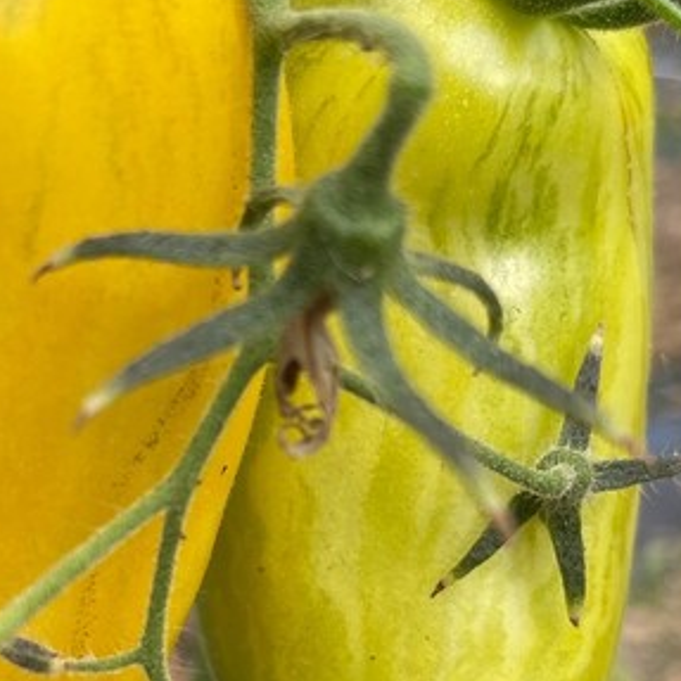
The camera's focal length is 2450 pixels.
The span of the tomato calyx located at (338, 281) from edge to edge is 42 mm.
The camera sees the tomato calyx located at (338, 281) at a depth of 190 mm.
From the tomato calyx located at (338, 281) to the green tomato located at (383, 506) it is 61 mm.
